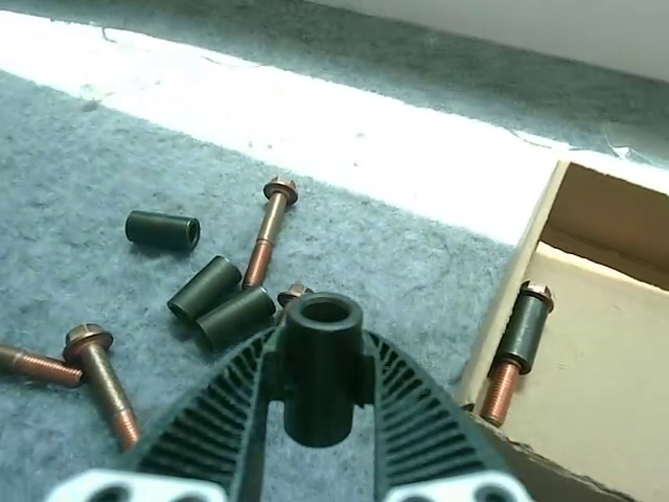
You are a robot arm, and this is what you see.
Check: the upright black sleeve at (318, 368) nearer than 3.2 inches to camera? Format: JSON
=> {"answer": false}
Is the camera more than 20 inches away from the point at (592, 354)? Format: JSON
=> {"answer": false}
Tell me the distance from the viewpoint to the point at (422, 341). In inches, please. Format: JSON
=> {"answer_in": 9.1}
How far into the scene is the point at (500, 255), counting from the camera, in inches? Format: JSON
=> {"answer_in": 10.5}
